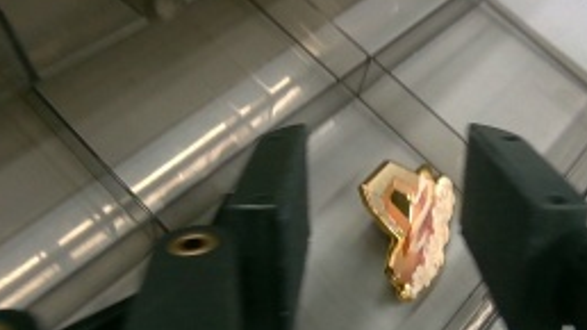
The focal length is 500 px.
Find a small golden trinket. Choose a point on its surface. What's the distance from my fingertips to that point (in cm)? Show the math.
Where the fingertips would meet: at (396, 198), depth: about 11.2 cm
Small golden trinket: at (408, 196), depth: about 13.0 cm
Ahead = object depth - fingertip depth = 13.0 - 11.2 = 1.8 cm
Right of the fingertips: about 0.5 cm
Down from the fingertips: about 0.0 cm
Straight-line distance = sqrt(ahead^2 + right^2 + down^2) = sqrt(1.8^2 + 0.5^2 + 0.0^2) = 1.9 cm
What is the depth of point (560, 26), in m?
0.194
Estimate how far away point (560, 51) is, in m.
0.188
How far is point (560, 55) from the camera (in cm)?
18.6
